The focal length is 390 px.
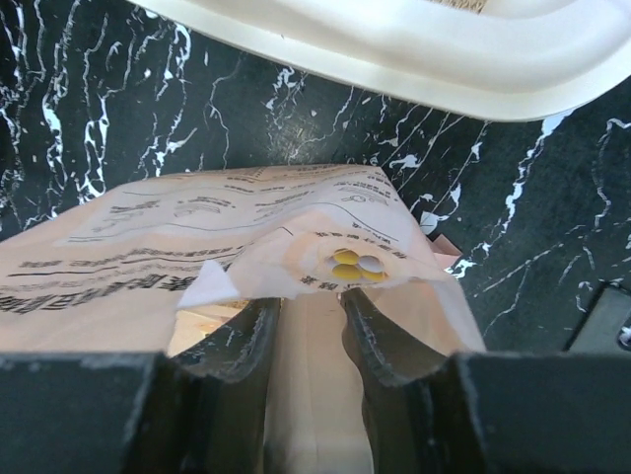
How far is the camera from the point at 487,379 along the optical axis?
0.033 meters

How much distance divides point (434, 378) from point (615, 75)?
19.4 centimetres

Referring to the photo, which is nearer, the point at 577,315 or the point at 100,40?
the point at 577,315

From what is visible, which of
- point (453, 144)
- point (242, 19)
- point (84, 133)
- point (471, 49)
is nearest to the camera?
point (471, 49)

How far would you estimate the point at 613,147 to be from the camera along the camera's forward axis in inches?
9.80

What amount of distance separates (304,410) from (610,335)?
279 millimetres

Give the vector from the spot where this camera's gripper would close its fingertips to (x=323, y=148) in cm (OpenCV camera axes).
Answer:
(0.5, -9.2, 15.5)

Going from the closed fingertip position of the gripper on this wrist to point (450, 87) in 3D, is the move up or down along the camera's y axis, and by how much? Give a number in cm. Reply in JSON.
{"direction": "up", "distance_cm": 9.5}

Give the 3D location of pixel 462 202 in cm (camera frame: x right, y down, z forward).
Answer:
(10.6, -2.8, 28.4)

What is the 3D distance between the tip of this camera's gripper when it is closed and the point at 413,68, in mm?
120

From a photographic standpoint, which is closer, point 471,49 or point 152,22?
point 471,49

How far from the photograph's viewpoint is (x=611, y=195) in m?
0.255

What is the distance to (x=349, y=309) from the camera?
11.4cm

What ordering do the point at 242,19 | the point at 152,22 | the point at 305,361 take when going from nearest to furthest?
1. the point at 305,361
2. the point at 242,19
3. the point at 152,22

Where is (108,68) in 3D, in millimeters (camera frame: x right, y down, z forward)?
(-189, -155, 343)

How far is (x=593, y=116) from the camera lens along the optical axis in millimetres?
248

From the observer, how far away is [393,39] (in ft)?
0.564

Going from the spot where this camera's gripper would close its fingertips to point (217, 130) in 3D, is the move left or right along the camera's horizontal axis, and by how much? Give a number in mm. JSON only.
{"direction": "left", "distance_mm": 85}

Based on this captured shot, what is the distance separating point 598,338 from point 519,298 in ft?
0.200

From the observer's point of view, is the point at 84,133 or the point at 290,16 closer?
the point at 290,16

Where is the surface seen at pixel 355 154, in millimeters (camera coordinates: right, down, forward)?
(28, -67, 298)

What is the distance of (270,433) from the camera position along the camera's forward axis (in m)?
0.094

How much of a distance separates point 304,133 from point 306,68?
0.095m

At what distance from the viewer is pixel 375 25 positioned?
0.169m

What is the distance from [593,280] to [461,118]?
14.7 centimetres

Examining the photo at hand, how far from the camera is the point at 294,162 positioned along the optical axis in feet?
1.027

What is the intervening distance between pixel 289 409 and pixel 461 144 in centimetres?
23.6
